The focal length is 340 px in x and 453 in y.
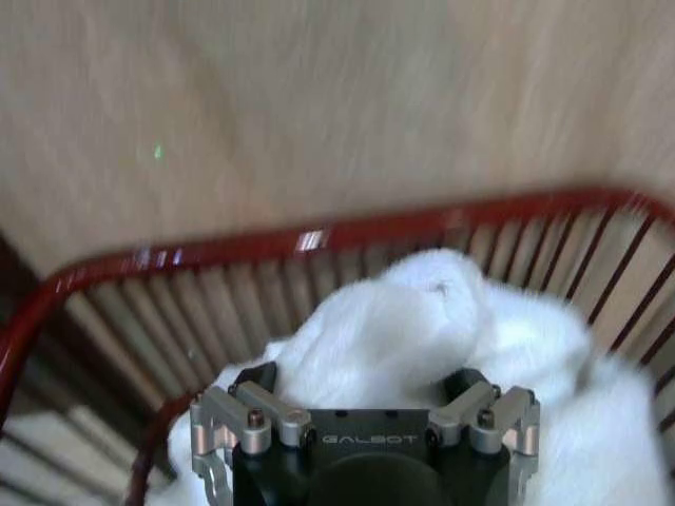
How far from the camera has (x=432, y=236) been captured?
22.0 cm

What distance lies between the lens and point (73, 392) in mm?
241

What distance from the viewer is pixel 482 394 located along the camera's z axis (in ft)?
0.477
